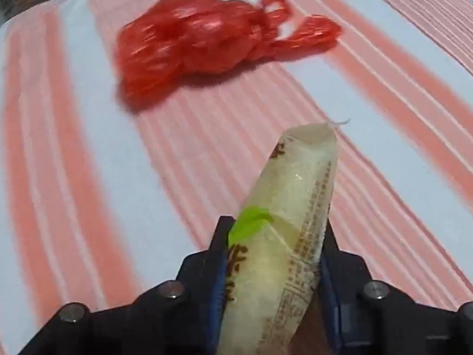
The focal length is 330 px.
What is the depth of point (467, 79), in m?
0.17
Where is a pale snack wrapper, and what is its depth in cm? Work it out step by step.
Position in the image: (276, 236)
Edges: (227, 246), (318, 260)
Size in pixels = sqrt((318 - 227)**2 + (260 - 246)**2) = 92 px
Real size ~ 2.8 cm
Distance = focal length * real size / size in pixels = 330 * 2.8 / 92 = 10.0 cm
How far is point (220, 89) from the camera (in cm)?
16.6
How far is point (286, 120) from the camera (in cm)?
15.5
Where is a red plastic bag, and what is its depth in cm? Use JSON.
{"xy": [185, 35], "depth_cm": 14.8}
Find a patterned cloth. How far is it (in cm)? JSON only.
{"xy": [20, 194], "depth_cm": 12.8}
